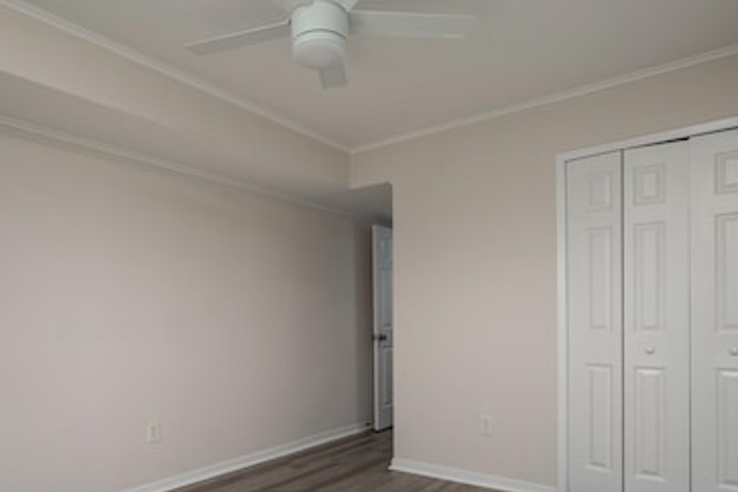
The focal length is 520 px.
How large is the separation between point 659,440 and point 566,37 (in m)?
2.26

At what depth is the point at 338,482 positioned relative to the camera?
11.5 feet

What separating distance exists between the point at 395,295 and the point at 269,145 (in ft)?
4.86

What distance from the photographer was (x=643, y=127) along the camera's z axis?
3.33m

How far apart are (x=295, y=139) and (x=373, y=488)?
8.29ft

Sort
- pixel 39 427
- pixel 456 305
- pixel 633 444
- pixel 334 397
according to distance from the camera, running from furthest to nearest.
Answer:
pixel 334 397 → pixel 456 305 → pixel 633 444 → pixel 39 427

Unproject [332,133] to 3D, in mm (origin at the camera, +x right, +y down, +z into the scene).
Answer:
(-307, -813, 4052)

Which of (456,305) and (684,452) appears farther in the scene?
(456,305)

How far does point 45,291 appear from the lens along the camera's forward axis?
2778 millimetres

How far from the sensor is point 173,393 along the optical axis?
3.43m

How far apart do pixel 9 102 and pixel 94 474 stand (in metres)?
2.13

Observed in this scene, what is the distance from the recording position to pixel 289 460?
13.3 feet

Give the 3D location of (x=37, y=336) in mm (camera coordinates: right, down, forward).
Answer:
(-1881, 513, 2705)

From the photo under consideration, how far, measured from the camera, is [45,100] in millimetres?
2529

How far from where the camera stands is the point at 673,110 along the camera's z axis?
128 inches

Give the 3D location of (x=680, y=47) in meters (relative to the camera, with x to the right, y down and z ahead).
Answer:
(1.59, -0.99, 3.09)

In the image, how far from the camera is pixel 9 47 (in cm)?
226

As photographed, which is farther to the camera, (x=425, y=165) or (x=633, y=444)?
(x=425, y=165)

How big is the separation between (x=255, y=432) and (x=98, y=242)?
1.95 metres

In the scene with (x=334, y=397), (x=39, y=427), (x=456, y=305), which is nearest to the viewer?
(x=39, y=427)

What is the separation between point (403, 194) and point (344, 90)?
3.55 feet

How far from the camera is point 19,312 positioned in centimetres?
264
